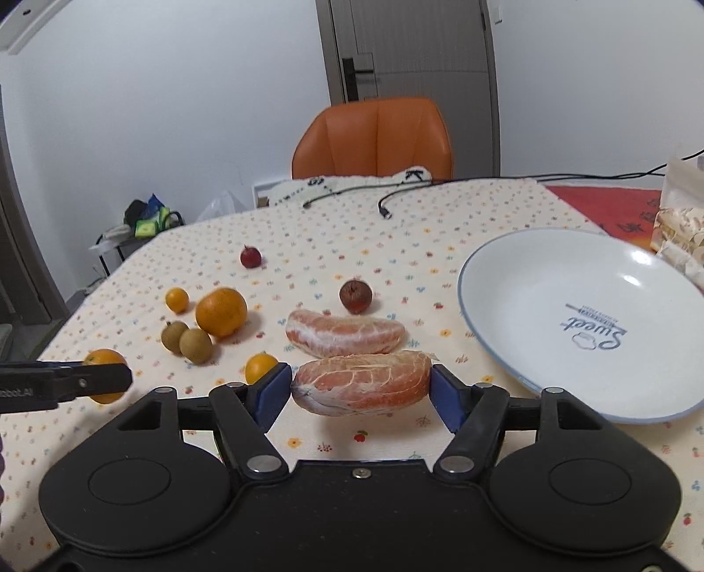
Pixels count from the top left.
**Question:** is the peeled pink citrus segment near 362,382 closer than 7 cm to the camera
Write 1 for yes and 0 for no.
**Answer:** 0

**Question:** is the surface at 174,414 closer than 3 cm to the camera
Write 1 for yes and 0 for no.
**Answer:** 0

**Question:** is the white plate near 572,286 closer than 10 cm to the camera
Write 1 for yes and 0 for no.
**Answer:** 0

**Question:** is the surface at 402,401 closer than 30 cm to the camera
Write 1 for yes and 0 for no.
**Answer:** 1

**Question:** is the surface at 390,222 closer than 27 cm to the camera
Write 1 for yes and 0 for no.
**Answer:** 0

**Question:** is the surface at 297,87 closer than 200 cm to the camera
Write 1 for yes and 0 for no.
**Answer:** 1

